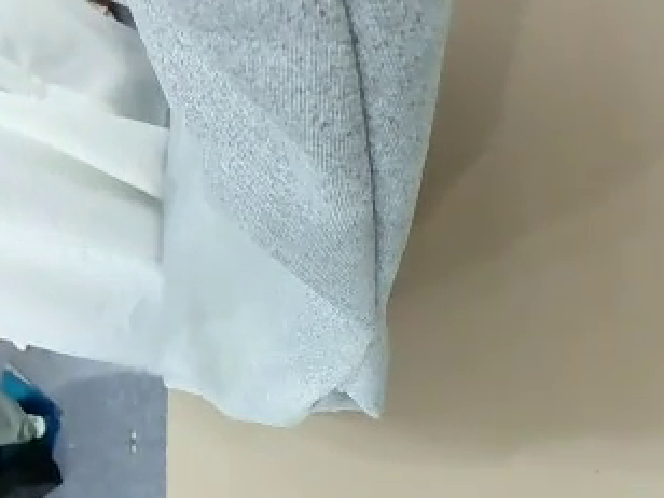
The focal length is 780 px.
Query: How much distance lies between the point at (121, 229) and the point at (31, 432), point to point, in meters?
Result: Approximately 1.667 m
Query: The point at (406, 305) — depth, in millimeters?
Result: Approximately 464 mm
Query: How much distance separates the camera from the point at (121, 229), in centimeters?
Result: Approximately 55.7 cm
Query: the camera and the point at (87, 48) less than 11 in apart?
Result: No
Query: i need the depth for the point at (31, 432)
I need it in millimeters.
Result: Approximately 1995 mm
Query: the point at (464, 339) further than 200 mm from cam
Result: Yes
